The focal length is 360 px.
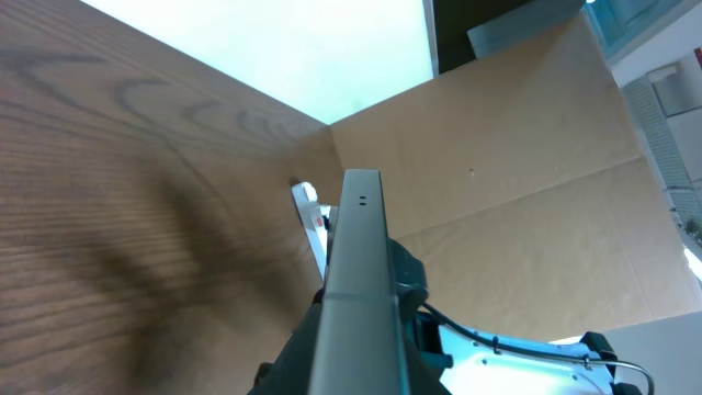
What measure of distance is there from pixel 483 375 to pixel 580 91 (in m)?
0.870

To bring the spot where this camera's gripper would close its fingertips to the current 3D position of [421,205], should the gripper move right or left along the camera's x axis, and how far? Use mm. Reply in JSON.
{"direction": "right", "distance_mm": 203}

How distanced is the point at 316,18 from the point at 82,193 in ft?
1.371

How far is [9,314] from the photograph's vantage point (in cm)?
22.9

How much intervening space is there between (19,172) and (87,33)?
0.608ft

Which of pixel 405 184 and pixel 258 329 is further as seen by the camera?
pixel 405 184

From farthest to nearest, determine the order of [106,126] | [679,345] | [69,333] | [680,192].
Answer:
[680,192]
[679,345]
[106,126]
[69,333]

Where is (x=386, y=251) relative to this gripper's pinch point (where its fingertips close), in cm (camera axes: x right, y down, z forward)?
(1.0, -1.9, 0.4)

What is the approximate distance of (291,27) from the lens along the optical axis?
0.562 m

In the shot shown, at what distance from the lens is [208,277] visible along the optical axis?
0.411 metres

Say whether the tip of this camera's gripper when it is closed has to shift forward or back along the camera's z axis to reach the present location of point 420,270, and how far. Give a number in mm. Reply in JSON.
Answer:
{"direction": "forward", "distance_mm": 229}

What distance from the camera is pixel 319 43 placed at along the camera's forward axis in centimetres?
63.8

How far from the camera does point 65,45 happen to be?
33.6cm

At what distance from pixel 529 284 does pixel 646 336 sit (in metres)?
2.081

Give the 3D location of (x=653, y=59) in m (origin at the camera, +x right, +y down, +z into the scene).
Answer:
(2.001, -0.922, 2.363)

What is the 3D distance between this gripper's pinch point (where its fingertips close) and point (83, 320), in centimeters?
27.5

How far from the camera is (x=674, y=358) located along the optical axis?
7.504 ft

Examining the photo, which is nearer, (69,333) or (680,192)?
(69,333)

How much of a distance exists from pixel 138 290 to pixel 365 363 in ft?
1.070

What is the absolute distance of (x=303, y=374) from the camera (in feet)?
0.201

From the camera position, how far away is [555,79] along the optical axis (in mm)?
939

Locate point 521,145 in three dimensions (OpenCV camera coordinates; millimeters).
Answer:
(459, -143, 974)

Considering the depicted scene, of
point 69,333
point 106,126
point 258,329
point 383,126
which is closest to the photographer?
point 69,333

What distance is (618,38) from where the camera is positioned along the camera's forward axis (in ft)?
7.958

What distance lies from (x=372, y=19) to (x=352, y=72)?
0.666 ft

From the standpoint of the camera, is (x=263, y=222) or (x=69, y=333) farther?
(x=263, y=222)

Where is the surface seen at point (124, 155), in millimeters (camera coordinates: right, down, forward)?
(-232, -43, 356)
